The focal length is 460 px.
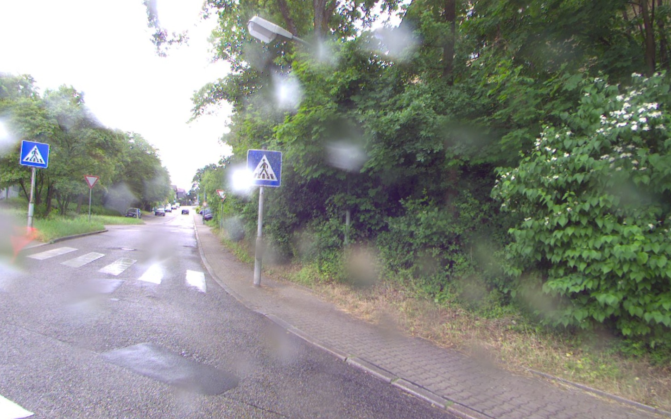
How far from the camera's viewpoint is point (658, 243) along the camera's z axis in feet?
17.9

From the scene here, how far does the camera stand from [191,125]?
3060cm

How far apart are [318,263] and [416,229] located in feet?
10.4

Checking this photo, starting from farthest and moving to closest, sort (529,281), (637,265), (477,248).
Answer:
(477,248), (529,281), (637,265)

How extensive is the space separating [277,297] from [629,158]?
6.69 m

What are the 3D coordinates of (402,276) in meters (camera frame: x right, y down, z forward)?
(1.37, 1.33, 9.36)

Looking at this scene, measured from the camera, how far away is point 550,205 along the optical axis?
6.05m

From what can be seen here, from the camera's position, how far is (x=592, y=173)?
5.90 meters

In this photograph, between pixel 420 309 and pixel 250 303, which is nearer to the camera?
pixel 420 309

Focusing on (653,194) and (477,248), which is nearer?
(653,194)

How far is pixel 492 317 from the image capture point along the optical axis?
7551 mm

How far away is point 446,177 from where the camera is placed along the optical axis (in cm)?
974

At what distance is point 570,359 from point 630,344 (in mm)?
715

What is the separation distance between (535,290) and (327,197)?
6395mm

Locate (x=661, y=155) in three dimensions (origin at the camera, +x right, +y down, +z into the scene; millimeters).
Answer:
(3913, -610, 5760)

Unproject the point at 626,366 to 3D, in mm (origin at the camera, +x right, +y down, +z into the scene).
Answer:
(3607, 1887, 5755)

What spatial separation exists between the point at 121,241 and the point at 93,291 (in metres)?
13.2

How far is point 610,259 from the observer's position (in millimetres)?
5736

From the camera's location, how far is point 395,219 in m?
11.4

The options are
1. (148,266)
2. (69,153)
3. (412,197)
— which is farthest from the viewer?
(69,153)

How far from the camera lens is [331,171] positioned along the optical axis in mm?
10285

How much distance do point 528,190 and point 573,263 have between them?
1.11 meters

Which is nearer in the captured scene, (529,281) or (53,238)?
(529,281)
